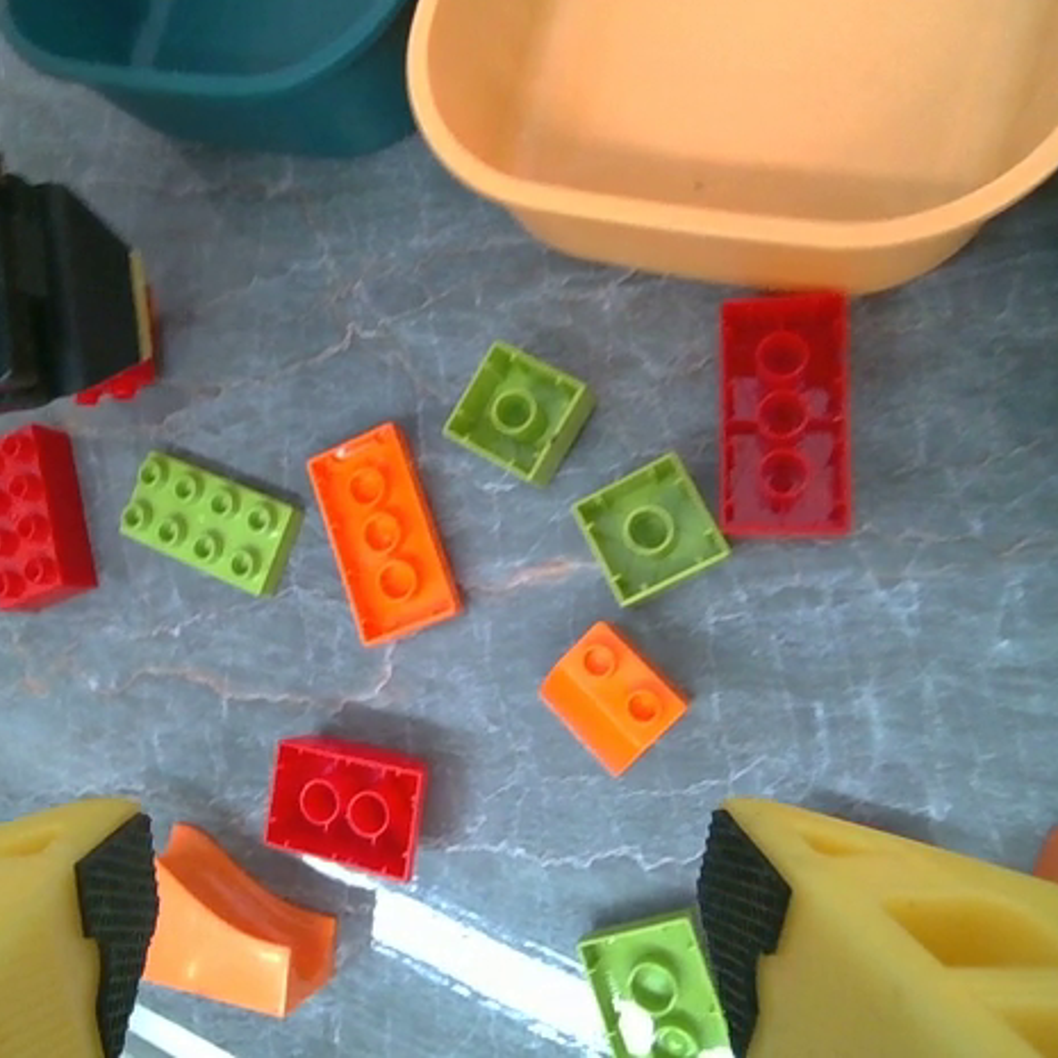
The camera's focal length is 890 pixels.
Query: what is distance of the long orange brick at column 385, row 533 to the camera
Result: Roughly 28.3 centimetres from the viewpoint.
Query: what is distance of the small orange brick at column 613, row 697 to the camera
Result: Roughly 23.1 centimetres from the viewpoint.
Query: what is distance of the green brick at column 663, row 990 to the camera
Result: Roughly 23.6 centimetres from the viewpoint.
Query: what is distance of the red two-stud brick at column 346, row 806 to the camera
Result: Roughly 26.1 centimetres from the viewpoint.
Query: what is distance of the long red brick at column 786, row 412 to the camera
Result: Roughly 23.6 centimetres from the viewpoint.
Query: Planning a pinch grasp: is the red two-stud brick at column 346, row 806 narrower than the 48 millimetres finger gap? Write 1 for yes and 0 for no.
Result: 1
